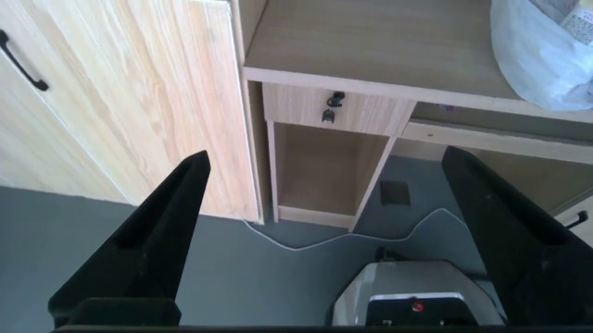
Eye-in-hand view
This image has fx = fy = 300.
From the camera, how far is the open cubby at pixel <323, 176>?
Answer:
110.2 centimeters
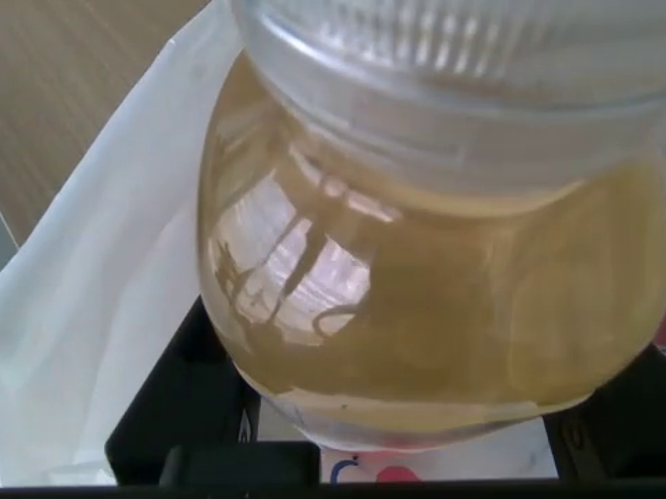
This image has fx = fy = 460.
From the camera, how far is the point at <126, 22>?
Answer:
39.9 centimeters
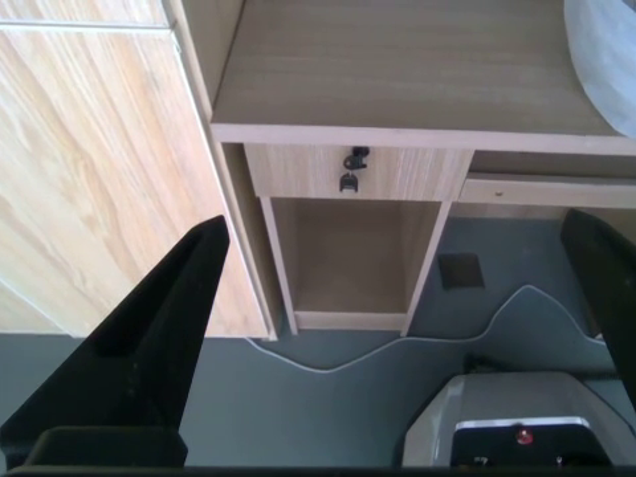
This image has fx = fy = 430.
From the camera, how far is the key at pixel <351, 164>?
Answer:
53.9 centimeters
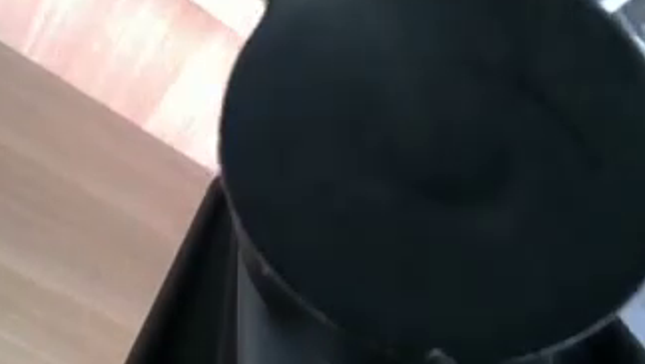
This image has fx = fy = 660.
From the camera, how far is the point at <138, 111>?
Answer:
66.7 centimeters
